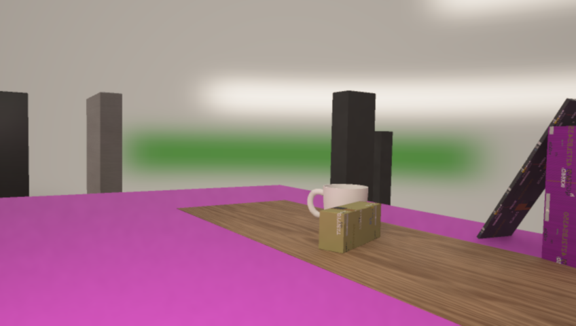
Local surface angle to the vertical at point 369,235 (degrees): 0
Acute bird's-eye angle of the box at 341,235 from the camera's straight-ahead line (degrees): 35
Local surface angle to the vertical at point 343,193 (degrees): 1
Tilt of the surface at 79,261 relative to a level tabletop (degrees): 0
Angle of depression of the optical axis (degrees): 3
